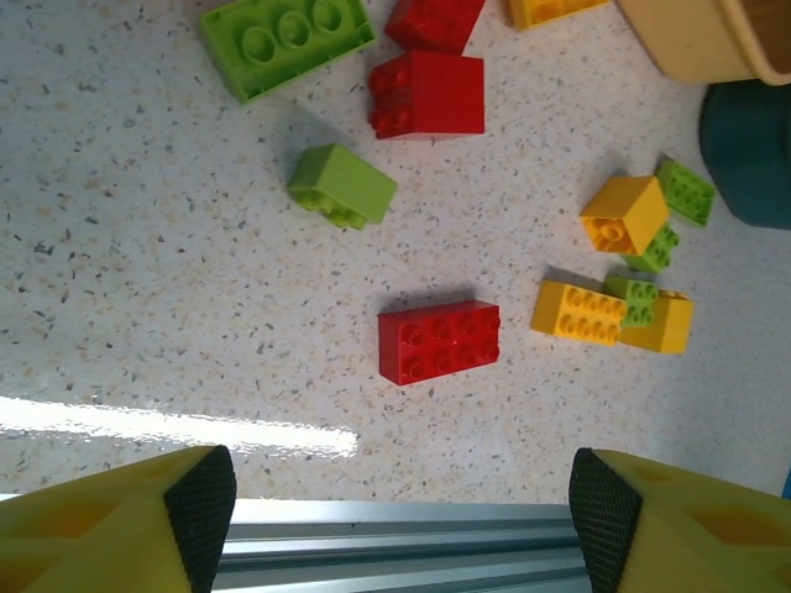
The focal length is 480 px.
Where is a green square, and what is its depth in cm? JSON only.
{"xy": [687, 194], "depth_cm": 35.0}
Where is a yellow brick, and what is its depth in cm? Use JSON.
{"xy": [570, 311], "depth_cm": 28.6}
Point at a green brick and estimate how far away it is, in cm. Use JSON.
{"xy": [334, 184], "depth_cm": 18.1}
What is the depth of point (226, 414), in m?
0.205
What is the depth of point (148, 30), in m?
0.168
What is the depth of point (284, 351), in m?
0.215
